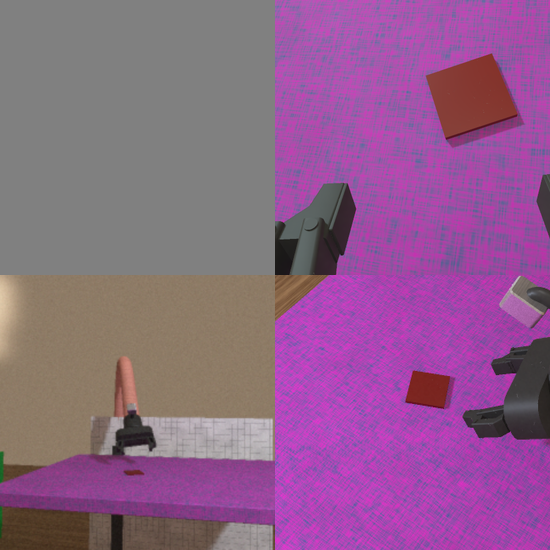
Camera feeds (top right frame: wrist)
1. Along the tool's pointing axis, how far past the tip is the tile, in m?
0.082
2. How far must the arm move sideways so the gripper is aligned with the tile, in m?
0.019 right
